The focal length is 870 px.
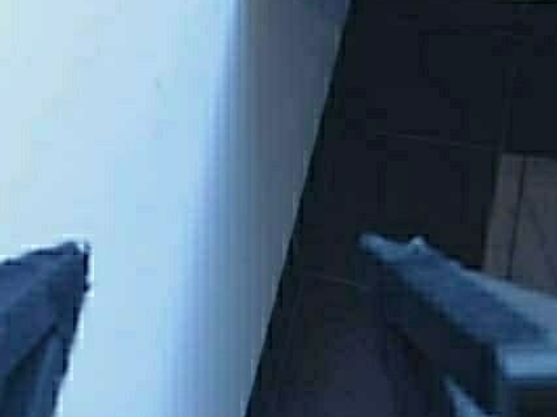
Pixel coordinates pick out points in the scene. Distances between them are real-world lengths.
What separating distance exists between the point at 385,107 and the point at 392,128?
40 millimetres

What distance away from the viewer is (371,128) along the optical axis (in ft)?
4.606

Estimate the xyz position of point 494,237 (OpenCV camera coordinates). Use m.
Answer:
(0.320, 0.043, 1.306)

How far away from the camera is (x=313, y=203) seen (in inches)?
53.70

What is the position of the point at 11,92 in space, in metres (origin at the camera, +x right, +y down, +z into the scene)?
(-0.134, -0.058, 0.432)

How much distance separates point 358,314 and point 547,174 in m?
0.356

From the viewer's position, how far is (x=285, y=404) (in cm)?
125.2

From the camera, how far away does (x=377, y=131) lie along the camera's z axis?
55.13 inches

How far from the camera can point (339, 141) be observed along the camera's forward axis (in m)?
1.392

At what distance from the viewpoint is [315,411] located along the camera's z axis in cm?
124.8

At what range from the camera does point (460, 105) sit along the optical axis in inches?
54.74

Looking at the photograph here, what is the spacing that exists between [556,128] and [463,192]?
17.4 cm

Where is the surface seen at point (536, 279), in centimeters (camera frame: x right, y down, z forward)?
(37.3, 10.2, 127.5)

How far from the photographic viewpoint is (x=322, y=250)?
4.389ft

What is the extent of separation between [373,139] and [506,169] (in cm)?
21.0

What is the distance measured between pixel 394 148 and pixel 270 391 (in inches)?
16.93

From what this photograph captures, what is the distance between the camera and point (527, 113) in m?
1.367

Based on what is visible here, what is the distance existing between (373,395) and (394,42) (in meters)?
0.572
